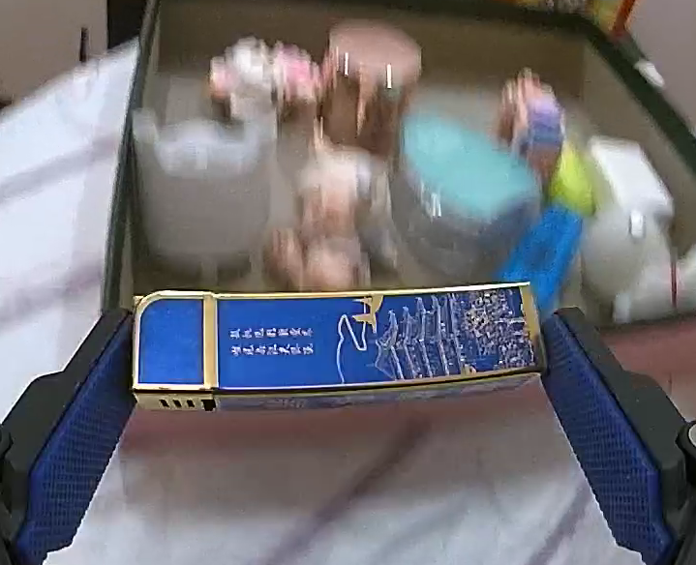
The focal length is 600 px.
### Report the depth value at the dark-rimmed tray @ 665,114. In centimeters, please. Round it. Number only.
29

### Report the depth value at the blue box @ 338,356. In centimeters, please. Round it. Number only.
11

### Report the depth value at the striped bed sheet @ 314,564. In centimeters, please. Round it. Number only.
18

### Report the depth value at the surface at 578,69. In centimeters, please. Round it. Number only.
36

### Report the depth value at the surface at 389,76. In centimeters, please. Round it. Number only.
25

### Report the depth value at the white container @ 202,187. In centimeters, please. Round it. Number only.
21

